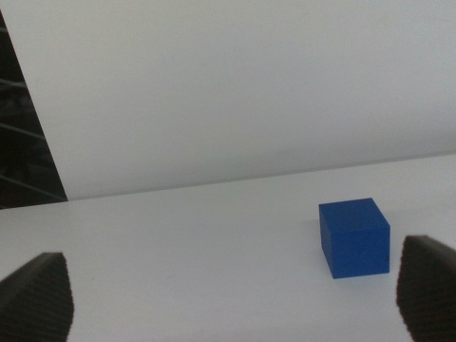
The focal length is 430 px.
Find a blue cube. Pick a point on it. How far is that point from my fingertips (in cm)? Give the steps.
Where the fingertips would meet: at (230, 283), depth ~ 11.9 cm
Blue cube: at (354, 227), depth ~ 37.1 cm
Ahead = object depth - fingertip depth = 37.1 - 11.9 = 25.2 cm
Right of the fingertips ~ 11.5 cm
Down from the fingertips ~ 1.7 cm
Distance = sqrt(ahead**2 + right**2 + down**2) = sqrt(25.2**2 + 11.5**2 + 1.7**2) = 27.8 cm
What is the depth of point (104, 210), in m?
0.576
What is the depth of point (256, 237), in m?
0.466
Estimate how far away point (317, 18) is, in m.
0.548
